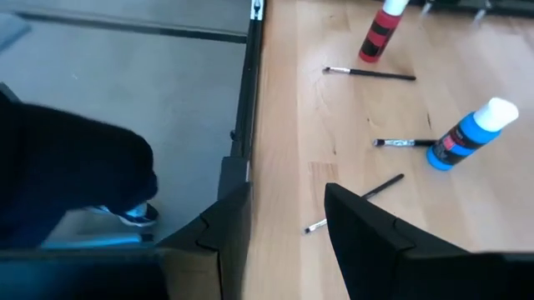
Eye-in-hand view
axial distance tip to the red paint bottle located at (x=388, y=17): 30 centimetres
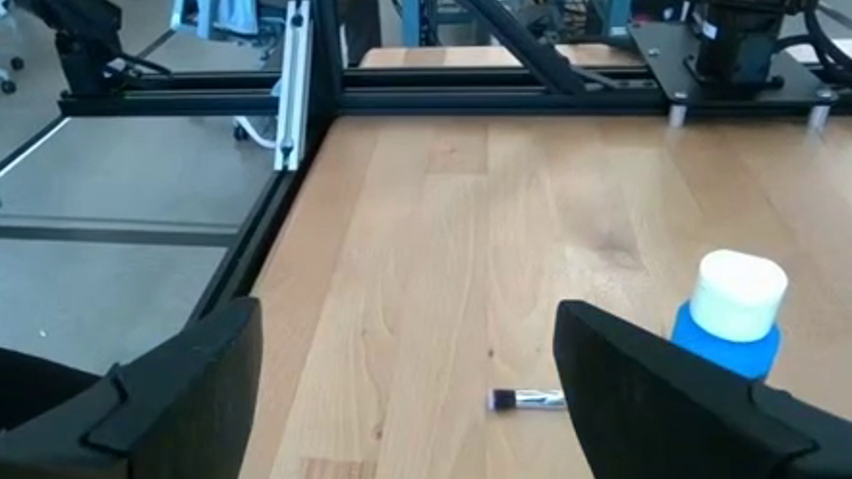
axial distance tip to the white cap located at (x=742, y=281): 10 centimetres
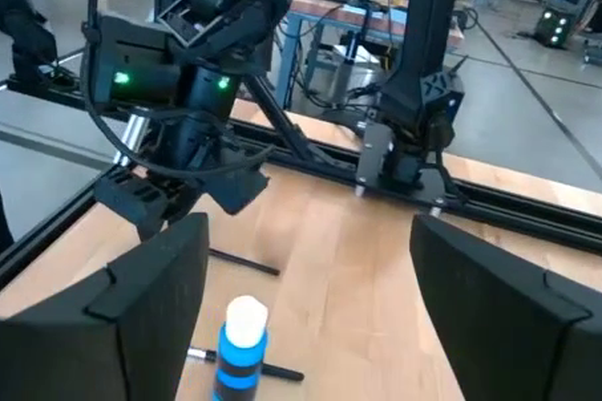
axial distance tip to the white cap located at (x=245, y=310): 14 centimetres
